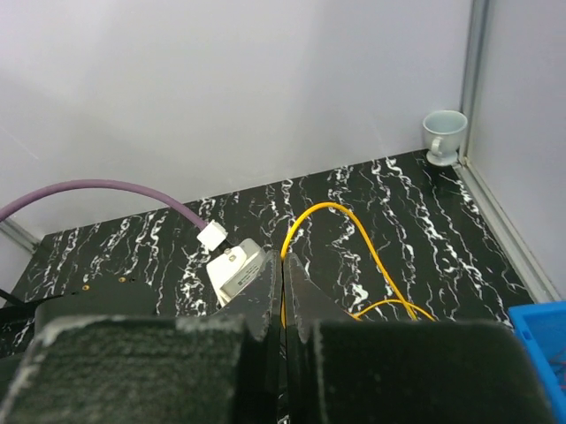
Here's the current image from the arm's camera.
Q1. If this photo were rotated a quarter turn clockwise, which part would the blue bin at (539, 324) end up in, top or bottom?
A. top B. bottom
A1. B

Q2. Is the cup lost if only the right half of the frame is kept?
A. no B. yes
A2. A

